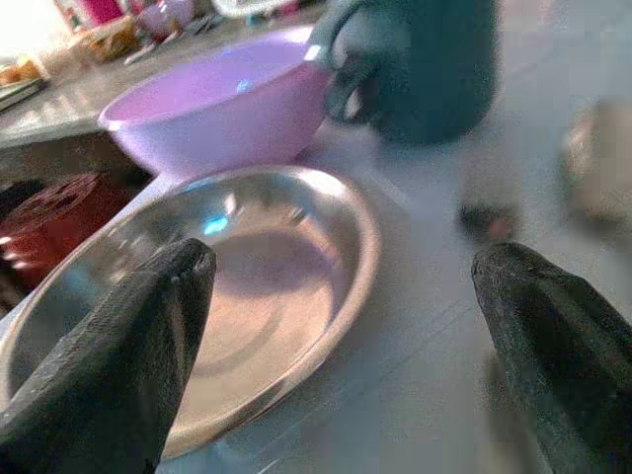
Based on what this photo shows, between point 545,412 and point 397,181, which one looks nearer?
point 545,412

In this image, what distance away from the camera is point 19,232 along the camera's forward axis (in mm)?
973

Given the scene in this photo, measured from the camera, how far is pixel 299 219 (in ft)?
0.60

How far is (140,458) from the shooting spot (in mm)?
64

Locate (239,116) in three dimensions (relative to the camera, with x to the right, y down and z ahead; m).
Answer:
(-0.036, -0.055, 0.188)

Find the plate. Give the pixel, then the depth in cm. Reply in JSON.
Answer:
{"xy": [228, 286], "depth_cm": 17.7}

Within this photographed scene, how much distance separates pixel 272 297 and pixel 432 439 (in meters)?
0.08

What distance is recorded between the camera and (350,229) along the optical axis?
0.15m

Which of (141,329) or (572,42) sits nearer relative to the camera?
(141,329)

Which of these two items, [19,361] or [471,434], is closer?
[471,434]

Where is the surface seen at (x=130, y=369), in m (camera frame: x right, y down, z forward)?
(-0.028, 0.021, 0.060)

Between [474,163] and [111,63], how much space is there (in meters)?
0.97

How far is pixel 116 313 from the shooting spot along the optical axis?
2.54 inches

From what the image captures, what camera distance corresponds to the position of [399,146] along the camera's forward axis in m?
0.22

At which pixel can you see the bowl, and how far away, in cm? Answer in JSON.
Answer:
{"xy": [218, 113], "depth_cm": 18.5}

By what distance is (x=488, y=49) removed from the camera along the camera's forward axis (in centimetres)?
18.3

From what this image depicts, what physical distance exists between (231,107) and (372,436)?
14.7cm

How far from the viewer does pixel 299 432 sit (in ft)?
0.38

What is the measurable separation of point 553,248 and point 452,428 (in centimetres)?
7.5
